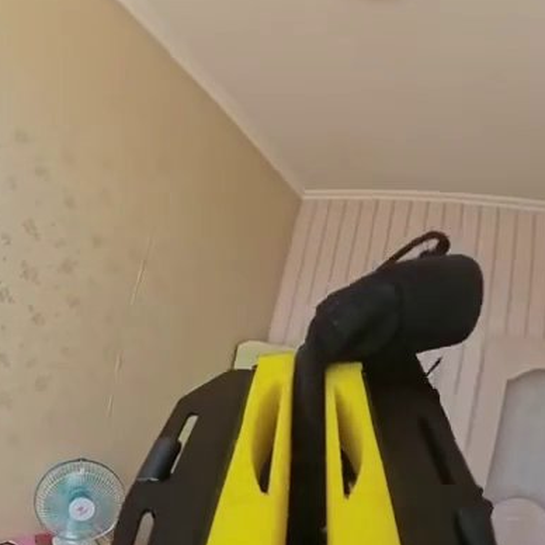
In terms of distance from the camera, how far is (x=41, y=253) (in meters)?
1.284

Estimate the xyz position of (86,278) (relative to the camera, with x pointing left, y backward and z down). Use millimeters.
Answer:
(714, -1449, 0)

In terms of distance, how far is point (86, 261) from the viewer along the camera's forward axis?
4.751ft

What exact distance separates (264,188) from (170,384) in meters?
1.279

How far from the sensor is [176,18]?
1.521m

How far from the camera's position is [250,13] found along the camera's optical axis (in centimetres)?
145.2

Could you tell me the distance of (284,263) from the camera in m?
2.693

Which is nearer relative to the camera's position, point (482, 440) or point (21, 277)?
point (21, 277)

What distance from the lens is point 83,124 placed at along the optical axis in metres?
1.391

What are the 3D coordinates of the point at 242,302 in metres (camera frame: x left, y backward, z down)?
(0.178, -2.330, 0.173)

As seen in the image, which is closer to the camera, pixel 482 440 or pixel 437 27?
pixel 437 27

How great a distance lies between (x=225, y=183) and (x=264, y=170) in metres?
0.386

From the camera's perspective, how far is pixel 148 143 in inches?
65.63

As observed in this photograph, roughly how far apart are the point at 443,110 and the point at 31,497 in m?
2.397

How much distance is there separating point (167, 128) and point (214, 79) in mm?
358

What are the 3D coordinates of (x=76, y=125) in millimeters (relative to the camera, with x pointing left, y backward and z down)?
(724, -1364, -571)

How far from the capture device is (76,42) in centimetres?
130.4

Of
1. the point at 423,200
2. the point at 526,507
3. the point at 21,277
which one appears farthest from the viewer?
the point at 423,200

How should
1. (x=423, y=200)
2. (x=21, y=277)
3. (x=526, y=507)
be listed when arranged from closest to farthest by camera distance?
(x=21, y=277)
(x=526, y=507)
(x=423, y=200)

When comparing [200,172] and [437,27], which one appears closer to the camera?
[437,27]

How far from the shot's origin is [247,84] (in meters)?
1.863

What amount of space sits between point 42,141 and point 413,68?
4.744ft

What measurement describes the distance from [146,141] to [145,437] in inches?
52.42
